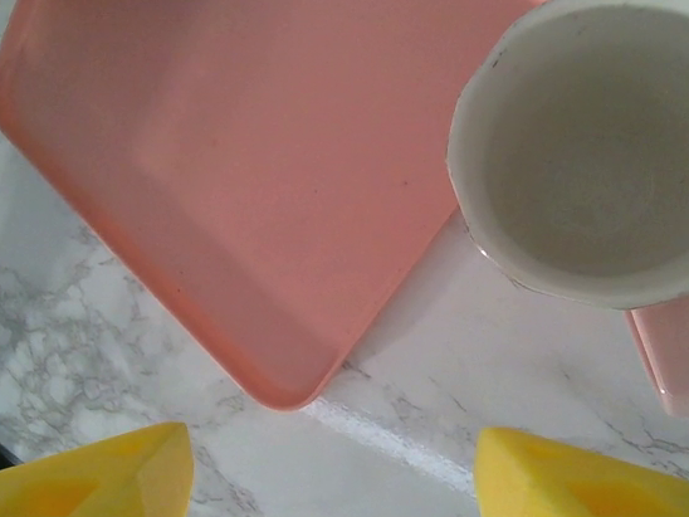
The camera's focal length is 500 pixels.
Is the pink handle @ (679, 357) out past 7cm from the camera? Answer in JSON.
=> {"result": true}
Distance of the spot at pixel (37, 126) relative to the pink handle @ (679, 357) in centimetres? Answer in JSON.
=> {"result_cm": 44.4}
Would the spot at pixel (614, 315) be farther from the viewpoint than the tray @ (243, 166)? Answer in JSON.
=> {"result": false}
Find the distance between the spot at pixel (180, 243) and the camera. Report lengths in centimetres. Answer in JSON.
=> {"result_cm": 33.0}
farther from camera: the spot at pixel (298, 233) than the spot at pixel (37, 126)? Answer in JSON.
=> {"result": false}
